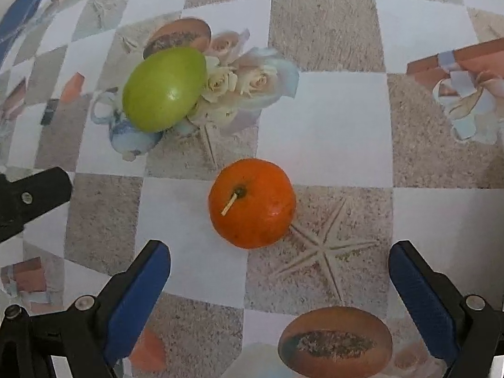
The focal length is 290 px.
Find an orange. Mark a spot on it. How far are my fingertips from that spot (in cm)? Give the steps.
Where the fingertips would meet: at (279, 243), depth ≈ 12.9 cm
Orange: at (251, 196), depth ≈ 10.7 cm
Forward = object depth - fingertip depth = 10.7 - 12.9 = -2.2 cm
Right of the fingertips ≈ -1.1 cm
Down from the fingertips ≈ -2.4 cm
Total distance = √(forward² + right² + down²) = √((-2.2)² + (-1.1)² + (-2.4)²) = 3.4 cm
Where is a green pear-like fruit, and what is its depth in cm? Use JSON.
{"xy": [163, 87], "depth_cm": 12.8}
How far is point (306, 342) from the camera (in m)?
0.114
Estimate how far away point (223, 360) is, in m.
0.117
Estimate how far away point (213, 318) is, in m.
0.124
